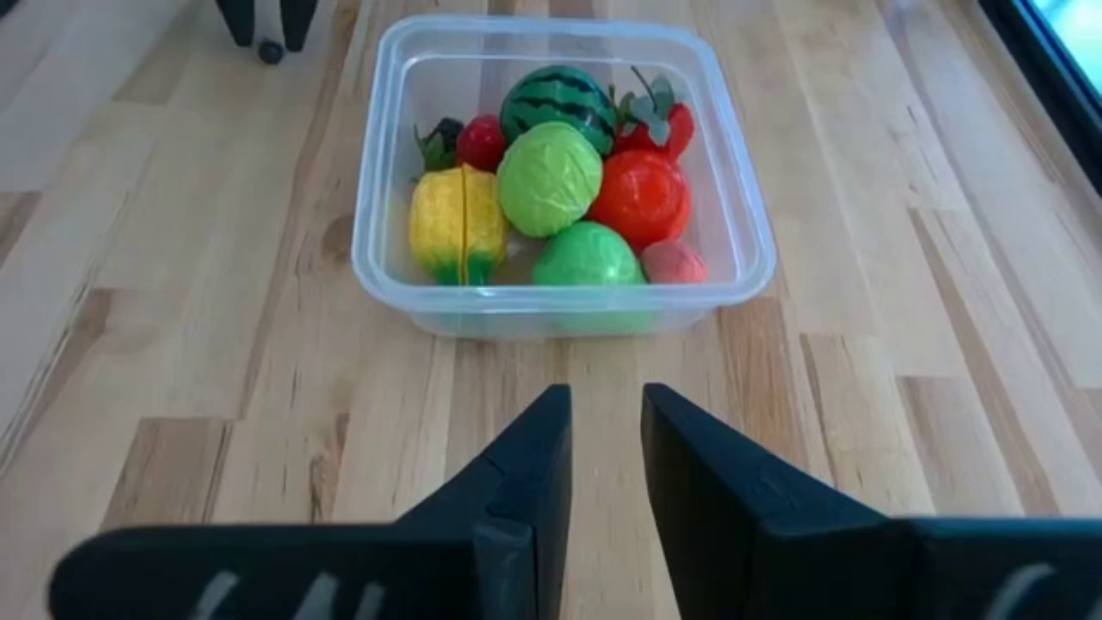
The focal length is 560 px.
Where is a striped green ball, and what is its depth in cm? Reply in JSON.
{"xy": [560, 100], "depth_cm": 27.5}
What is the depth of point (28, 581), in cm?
21.0
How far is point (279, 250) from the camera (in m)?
0.29
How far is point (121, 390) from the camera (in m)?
0.25
